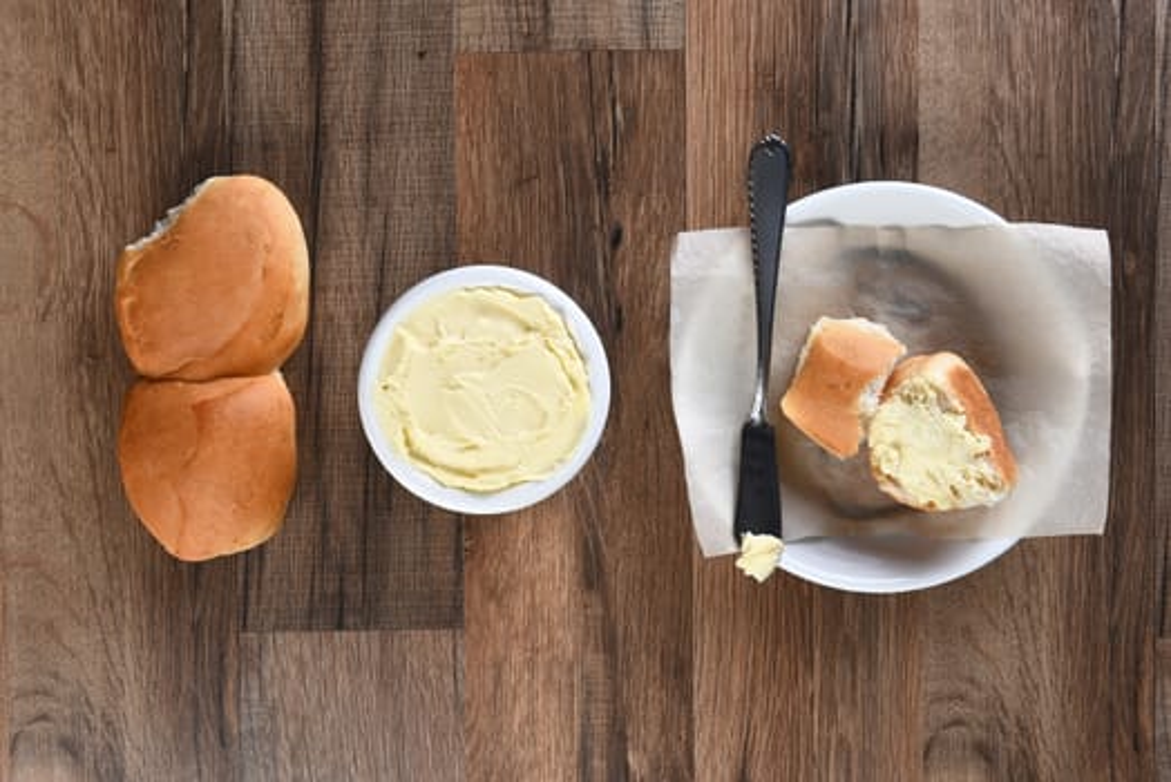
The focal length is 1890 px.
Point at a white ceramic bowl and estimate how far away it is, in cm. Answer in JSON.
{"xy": [519, 490], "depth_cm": 80.1}
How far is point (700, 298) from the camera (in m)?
0.804
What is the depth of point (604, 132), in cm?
84.4
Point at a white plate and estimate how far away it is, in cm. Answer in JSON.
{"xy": [901, 548], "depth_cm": 81.3}
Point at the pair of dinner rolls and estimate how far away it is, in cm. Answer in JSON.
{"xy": [213, 365], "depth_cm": 80.4}
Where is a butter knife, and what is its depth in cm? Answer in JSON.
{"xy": [765, 304], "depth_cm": 79.6}
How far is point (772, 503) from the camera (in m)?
0.803
